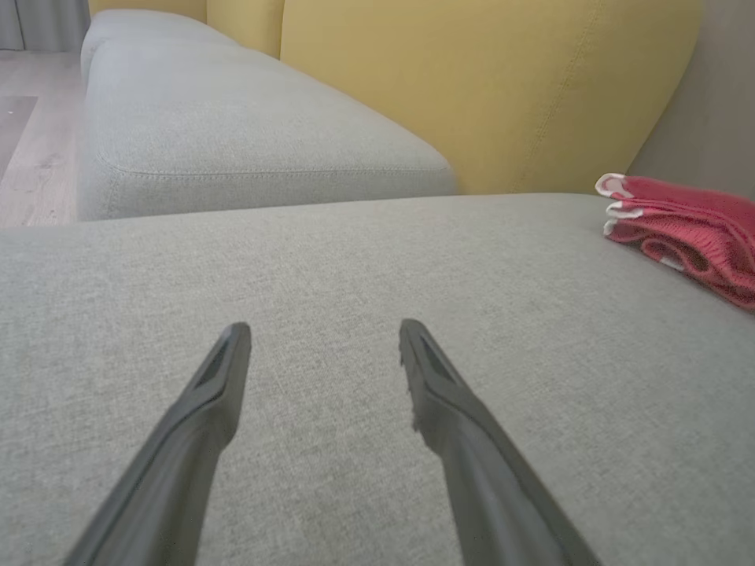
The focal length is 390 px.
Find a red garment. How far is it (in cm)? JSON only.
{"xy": [708, 233], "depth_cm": 28.1}
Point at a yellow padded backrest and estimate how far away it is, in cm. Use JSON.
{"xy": [530, 83], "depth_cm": 55.6}
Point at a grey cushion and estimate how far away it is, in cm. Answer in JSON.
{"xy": [16, 340], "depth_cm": 15.7}
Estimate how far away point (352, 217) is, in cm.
31.5
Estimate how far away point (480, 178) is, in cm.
65.4
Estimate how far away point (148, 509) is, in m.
0.06
